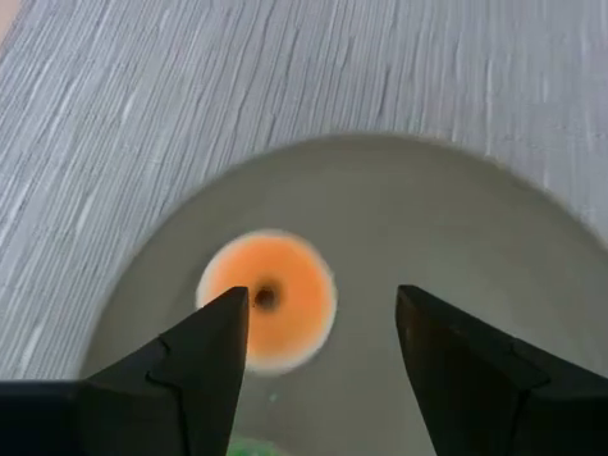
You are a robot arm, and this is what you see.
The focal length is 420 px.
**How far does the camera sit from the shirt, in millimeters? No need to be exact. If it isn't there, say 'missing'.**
missing

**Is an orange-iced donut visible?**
Yes

